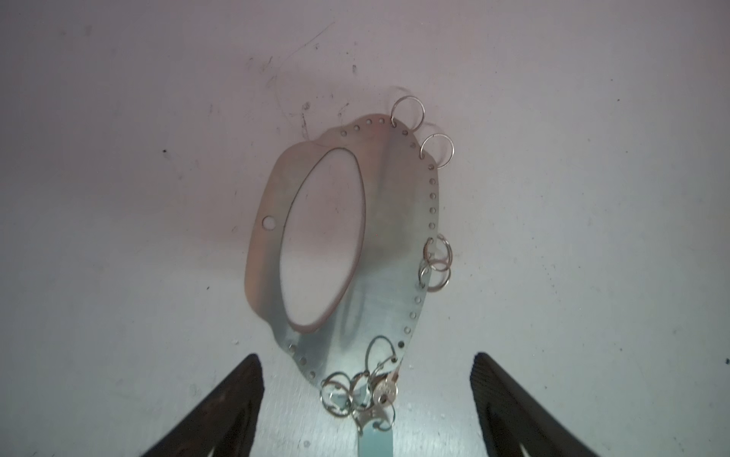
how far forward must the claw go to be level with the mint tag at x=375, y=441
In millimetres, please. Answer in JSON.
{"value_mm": 29}
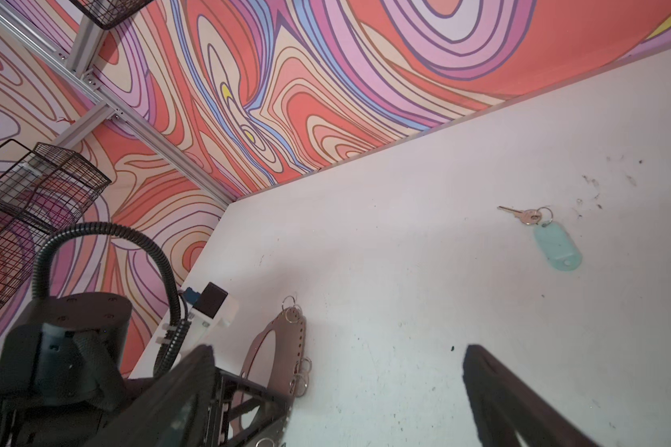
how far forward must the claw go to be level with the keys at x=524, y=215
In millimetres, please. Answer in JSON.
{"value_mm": 184}
